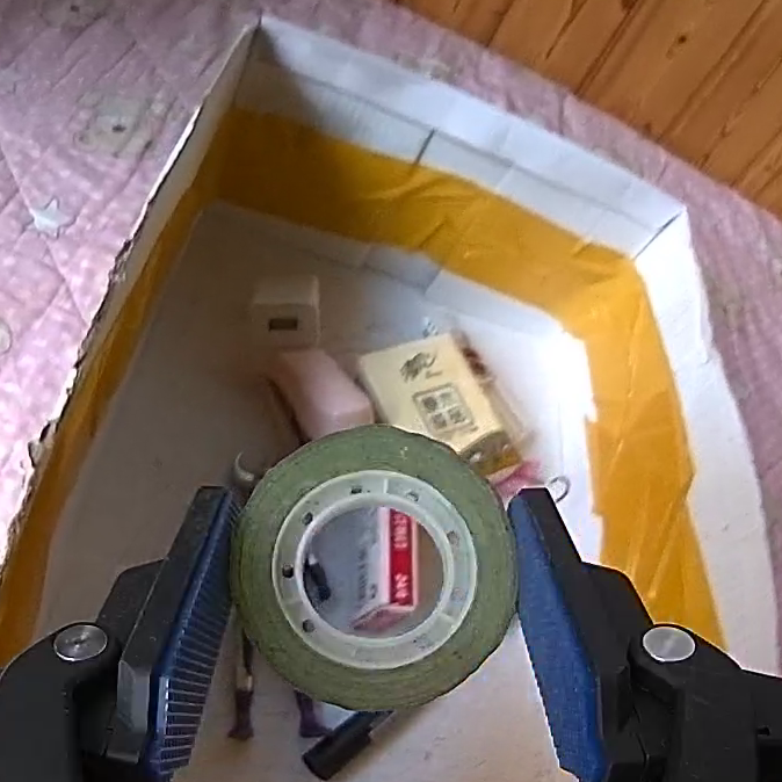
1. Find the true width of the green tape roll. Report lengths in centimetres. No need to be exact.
~5 centimeters.
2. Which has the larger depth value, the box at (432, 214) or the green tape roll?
The box.
